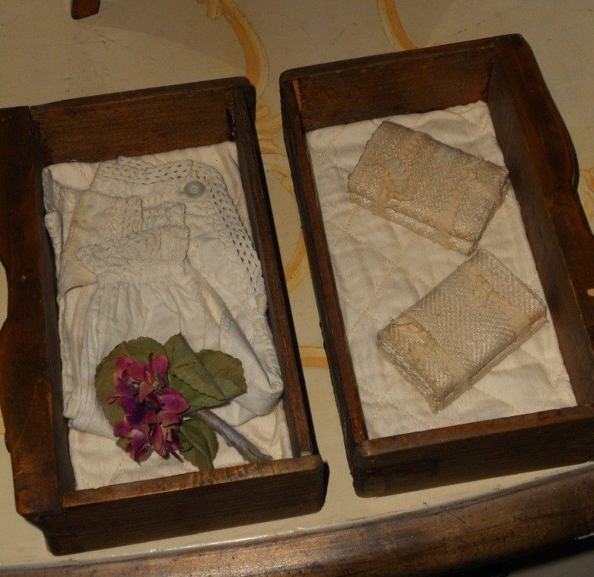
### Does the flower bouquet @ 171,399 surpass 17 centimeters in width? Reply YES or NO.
NO

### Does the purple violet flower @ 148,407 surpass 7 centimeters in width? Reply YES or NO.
NO

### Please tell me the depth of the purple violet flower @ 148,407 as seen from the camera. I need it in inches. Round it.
29 inches from the camera.

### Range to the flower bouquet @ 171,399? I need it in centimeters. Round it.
Somewhere near 74 centimeters.

